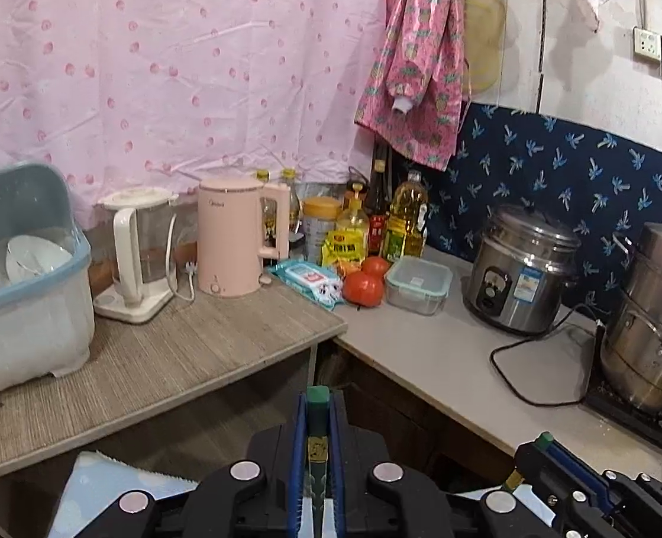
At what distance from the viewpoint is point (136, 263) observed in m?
0.581

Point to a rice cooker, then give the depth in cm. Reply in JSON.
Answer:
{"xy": [524, 271], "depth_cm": 69.6}

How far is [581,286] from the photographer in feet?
2.873

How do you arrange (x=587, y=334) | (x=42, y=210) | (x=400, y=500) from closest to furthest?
(x=400, y=500)
(x=42, y=210)
(x=587, y=334)

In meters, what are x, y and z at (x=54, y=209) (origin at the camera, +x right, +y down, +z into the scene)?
(-0.460, -0.113, 0.477)

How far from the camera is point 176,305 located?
67.4 cm

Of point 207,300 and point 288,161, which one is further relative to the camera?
point 288,161

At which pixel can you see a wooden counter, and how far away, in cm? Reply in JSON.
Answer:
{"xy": [151, 360], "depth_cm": 51.9}

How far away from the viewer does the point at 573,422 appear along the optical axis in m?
0.510

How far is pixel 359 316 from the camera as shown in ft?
2.530

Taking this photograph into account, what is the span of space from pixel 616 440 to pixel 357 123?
959mm

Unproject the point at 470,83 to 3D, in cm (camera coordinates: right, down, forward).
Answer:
(41.7, -56.6, 93.8)

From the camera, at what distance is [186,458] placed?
711mm

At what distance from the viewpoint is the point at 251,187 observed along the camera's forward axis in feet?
2.207

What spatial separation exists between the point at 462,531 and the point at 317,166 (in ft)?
3.500

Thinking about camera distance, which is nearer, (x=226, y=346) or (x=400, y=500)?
(x=400, y=500)

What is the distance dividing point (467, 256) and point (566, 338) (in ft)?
1.509

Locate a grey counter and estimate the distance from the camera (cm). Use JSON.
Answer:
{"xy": [441, 354], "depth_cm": 67.8}

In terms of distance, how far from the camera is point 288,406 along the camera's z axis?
33.74 inches

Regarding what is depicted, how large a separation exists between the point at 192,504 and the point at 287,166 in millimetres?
966
